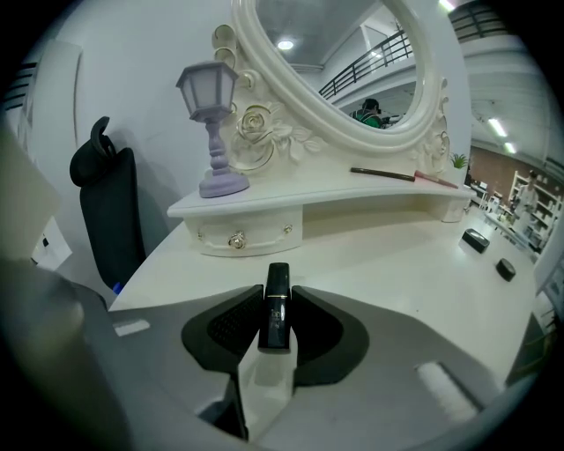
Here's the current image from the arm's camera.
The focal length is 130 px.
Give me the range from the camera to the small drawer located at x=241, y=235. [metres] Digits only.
0.161
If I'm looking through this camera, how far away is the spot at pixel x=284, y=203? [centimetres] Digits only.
14.6
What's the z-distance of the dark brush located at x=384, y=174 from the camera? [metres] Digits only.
0.217
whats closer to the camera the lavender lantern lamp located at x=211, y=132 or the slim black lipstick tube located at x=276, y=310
slim black lipstick tube
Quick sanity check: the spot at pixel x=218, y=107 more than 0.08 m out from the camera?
Yep.
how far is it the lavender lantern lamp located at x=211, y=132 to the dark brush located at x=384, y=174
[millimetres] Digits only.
309
